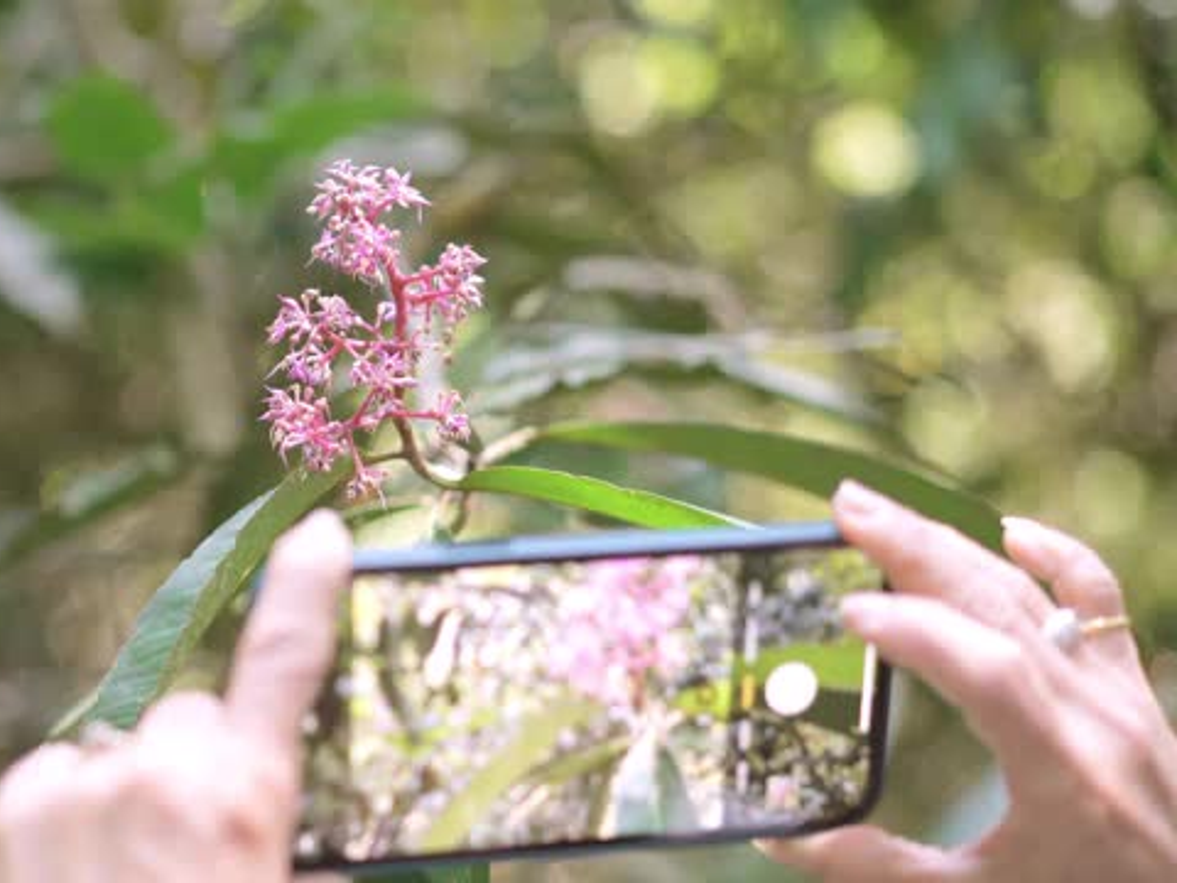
The estimated width of the smartphone is 76 mm.
At its longest, the smartphone measures roughly 142 mm.
The camera is separated from the green leaf at (798, 467) by 945 mm.
By my estimate, the smartphone is 739 mm from the camera.
